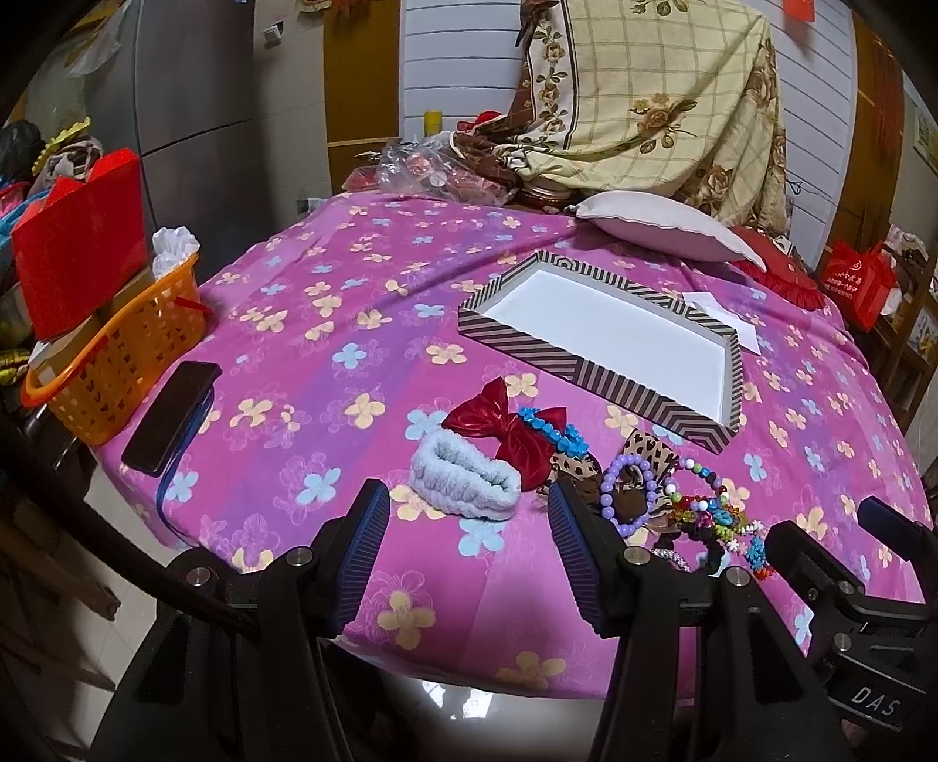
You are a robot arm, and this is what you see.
**Question:** A crop window is centered on the phone. To re-center it on the red bow, which way should it slide, right or left?
**Answer:** right

**Question:** To stack the white fluffy scrunchie on top of the phone, which way across the picture must the white fluffy scrunchie be moved, right or left?
**Answer:** left

